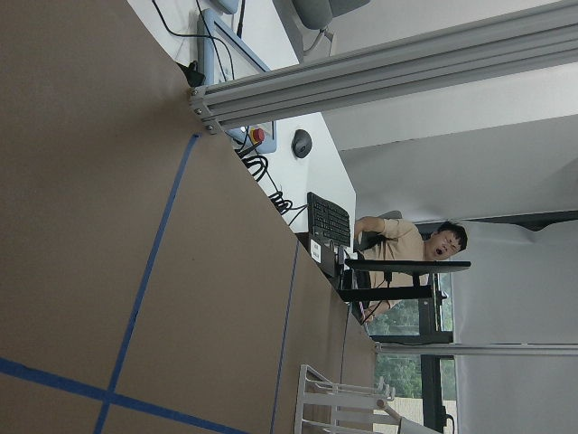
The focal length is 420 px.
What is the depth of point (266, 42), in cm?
111.3
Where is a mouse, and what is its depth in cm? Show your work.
Location: (302, 145)
Opposite edges: (302, 129), (302, 157)
Size in the image = 157 − 129 = 28 px
Real size ≈ 8.6 cm
Depth = focal length × real size / size in the image = 420 × 8.6 / 28 = 129.0 cm
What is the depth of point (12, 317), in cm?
33.1
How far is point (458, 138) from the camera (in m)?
2.352
